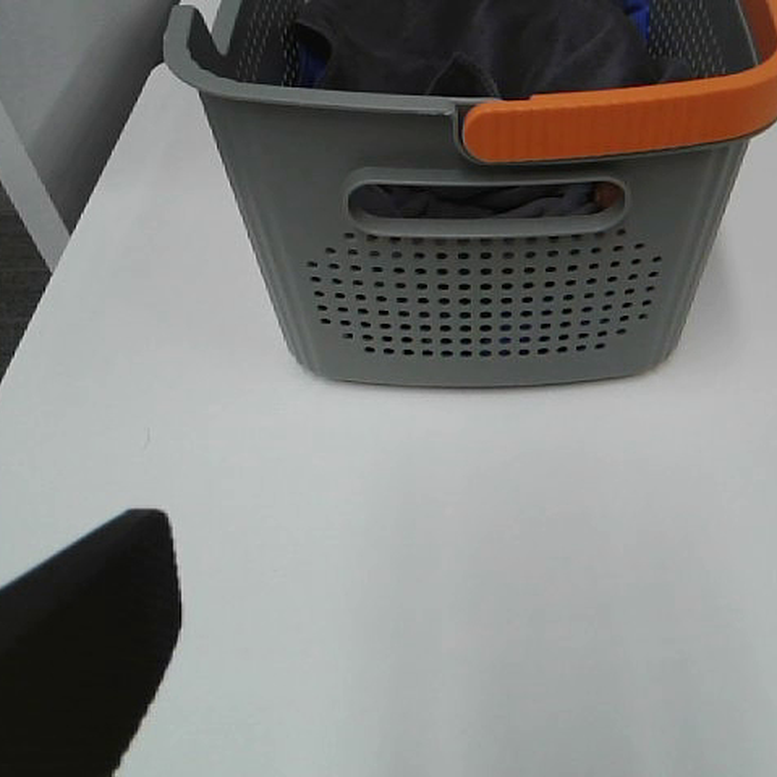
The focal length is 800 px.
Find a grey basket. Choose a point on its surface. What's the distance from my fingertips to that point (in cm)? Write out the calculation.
Where the fingertips would meet: at (490, 563), depth ≈ 12.1 cm
Grey basket: at (578, 298), depth ≈ 39.0 cm
Forward = object depth - fingertip depth = 39.0 - 12.1 = 26.9 cm
Right of the fingertips ≈ 4.3 cm
Down from the fingertips ≈ -5.8 cm
Total distance = √(forward² + right² + down²) = √(26.9² + 4.3² + (-5.8)²) = 27.9 cm
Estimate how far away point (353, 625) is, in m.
0.359
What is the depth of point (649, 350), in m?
0.434
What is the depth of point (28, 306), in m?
1.405
